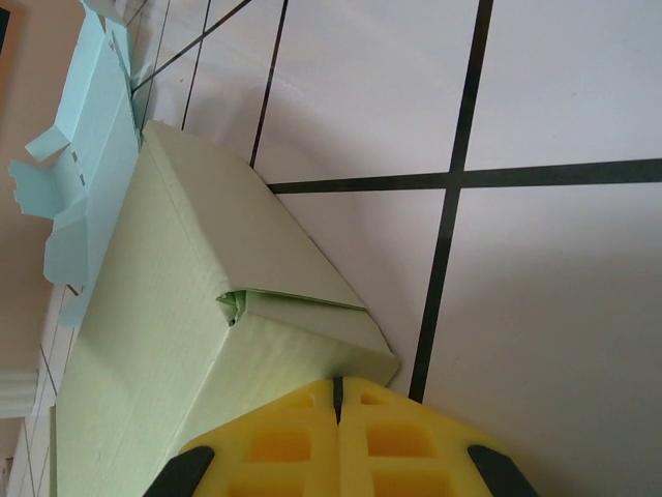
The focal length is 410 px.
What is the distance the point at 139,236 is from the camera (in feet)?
0.43

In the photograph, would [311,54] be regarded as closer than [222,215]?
No

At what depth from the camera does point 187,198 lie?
111 millimetres

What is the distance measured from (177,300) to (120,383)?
0.150 ft

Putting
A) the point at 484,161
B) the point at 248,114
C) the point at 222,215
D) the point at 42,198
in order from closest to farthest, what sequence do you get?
1. the point at 484,161
2. the point at 222,215
3. the point at 248,114
4. the point at 42,198

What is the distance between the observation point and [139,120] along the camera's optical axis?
0.34 meters

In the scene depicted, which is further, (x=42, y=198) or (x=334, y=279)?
(x=42, y=198)

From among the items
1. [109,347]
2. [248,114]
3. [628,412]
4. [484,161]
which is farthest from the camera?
[248,114]

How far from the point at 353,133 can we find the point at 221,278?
0.214ft

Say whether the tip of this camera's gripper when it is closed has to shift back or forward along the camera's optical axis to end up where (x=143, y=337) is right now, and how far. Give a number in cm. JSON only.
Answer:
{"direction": "forward", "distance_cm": 2.1}

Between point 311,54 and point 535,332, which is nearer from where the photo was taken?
point 535,332

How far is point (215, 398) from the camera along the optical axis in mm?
86

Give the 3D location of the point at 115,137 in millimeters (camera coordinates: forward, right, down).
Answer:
(397, -211, -113)

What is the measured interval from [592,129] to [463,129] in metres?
0.03

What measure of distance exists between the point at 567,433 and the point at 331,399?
41mm

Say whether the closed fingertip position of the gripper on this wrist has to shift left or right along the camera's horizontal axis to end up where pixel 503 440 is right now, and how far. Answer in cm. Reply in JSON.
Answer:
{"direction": "right", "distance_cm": 3.1}

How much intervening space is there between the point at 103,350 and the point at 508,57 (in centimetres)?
15.1

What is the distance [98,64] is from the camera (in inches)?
18.04

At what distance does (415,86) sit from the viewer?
0.11m

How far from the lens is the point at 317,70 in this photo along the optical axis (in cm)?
14.6

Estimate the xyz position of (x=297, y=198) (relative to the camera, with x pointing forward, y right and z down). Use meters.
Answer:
(0.142, -0.012, -0.019)

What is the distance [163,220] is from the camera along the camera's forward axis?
0.12 m

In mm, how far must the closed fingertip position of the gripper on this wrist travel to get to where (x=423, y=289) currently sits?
33

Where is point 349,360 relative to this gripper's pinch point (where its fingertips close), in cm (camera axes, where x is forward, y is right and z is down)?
(-0.3, 0.2, -1.1)

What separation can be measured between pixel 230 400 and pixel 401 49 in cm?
10.2

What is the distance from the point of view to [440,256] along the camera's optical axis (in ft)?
0.31

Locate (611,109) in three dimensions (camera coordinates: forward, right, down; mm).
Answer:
(72, 50, -26)
